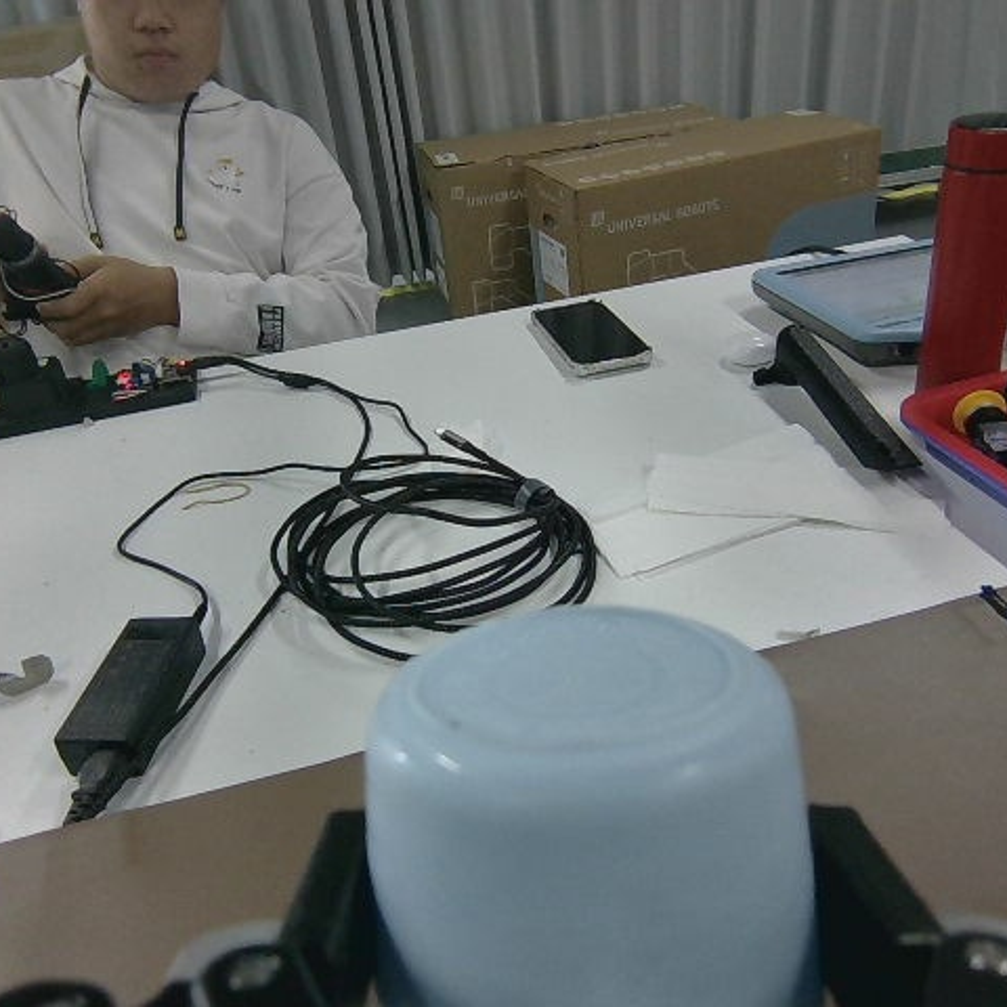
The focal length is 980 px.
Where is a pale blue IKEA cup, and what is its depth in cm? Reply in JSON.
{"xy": [588, 833], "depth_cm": 10.7}
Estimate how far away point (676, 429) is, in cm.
80.9
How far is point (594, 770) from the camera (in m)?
0.108
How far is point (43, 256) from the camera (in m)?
1.044
